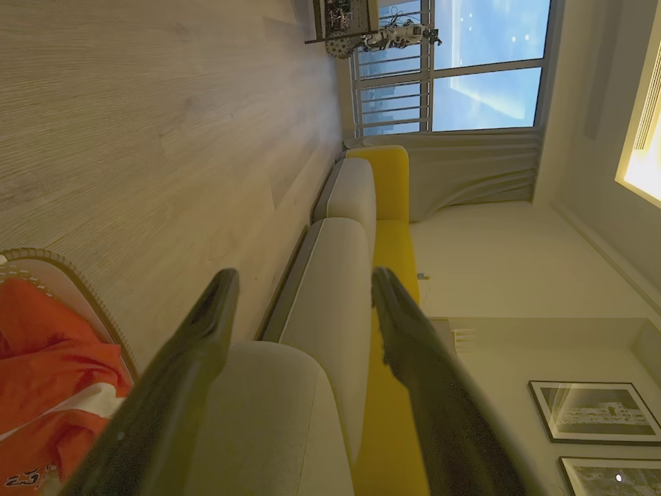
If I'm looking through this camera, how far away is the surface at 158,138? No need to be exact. The camera is 71 centimetres from the surface at 158,138.
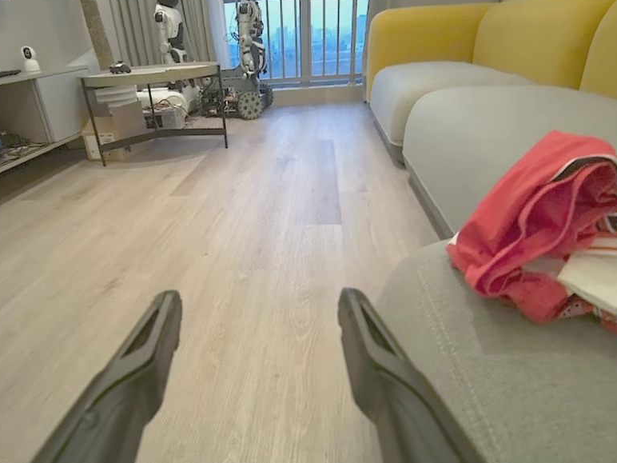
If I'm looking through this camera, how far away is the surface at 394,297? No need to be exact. The camera is 48 centimetres from the surface at 394,297.
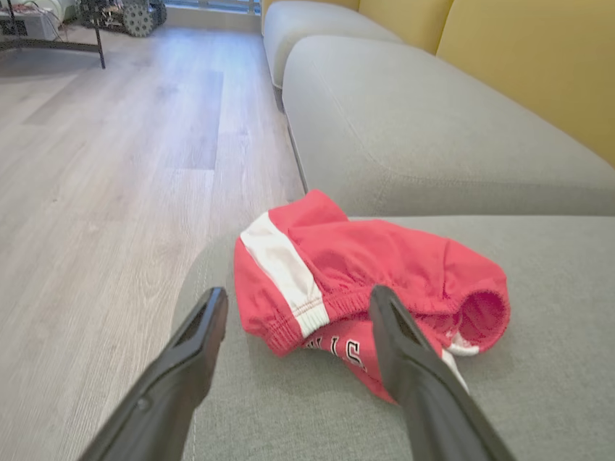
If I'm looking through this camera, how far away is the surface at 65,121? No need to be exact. The camera is 138 centimetres from the surface at 65,121.
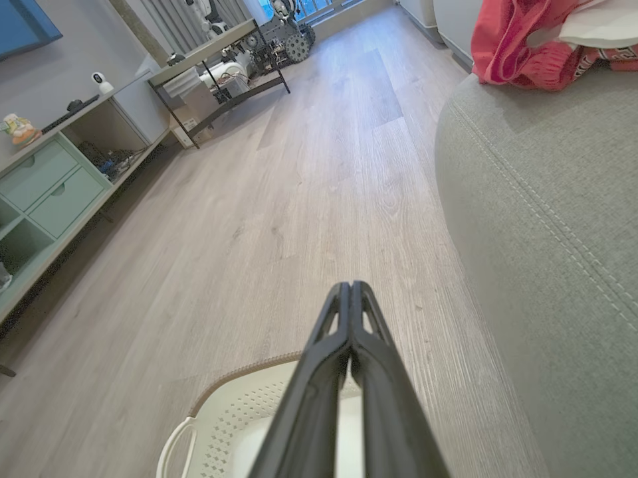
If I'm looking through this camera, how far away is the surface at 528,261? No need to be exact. The camera is 22 centimetres from the surface at 528,261.
